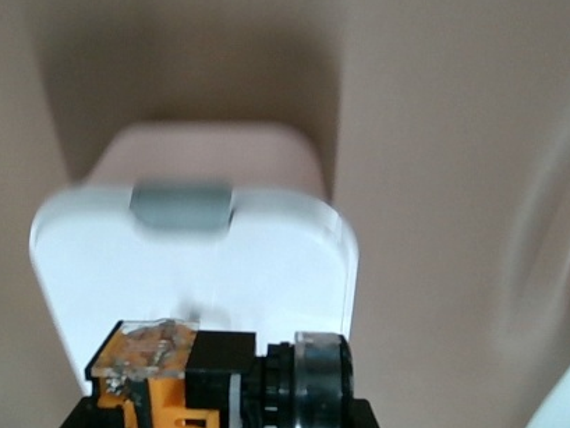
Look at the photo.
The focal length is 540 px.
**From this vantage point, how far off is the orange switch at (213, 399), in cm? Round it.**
Looks like 13 cm.

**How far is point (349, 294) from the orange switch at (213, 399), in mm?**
I'd say 283 mm.

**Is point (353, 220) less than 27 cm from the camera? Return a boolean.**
false

